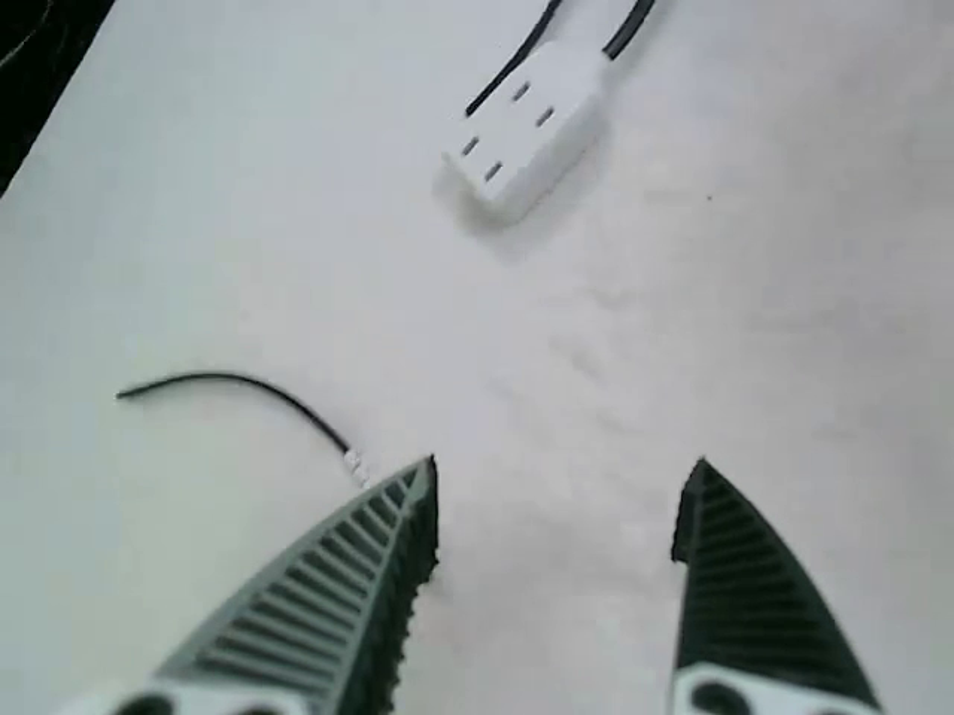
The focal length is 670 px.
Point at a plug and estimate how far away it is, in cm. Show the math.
Pixel: (512, 149)
Edge pixels: (470, 190), (605, 55)
Span in pixels = sqrt((605 - 470)**2 + (190 - 55)**2) = 191 px
Actual span ~ 6.4 cm
Depth = focal length * actual span / span in pixels = 670 * 6.4 / 191 = 22.5 cm
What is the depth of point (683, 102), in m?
0.208
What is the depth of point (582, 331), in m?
0.215
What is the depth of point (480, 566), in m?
0.224
